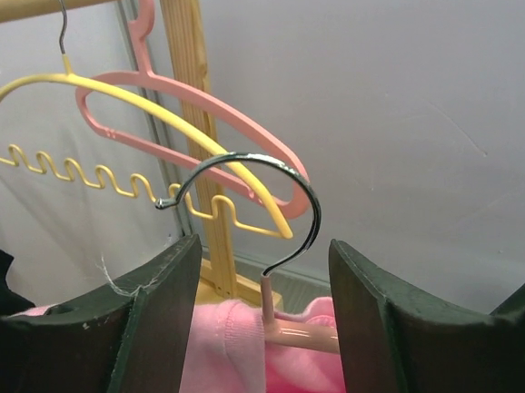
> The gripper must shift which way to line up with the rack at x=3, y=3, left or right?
left
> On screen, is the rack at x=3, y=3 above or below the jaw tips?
above
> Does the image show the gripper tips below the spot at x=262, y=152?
yes
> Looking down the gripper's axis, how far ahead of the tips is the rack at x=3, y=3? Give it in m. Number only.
0.184
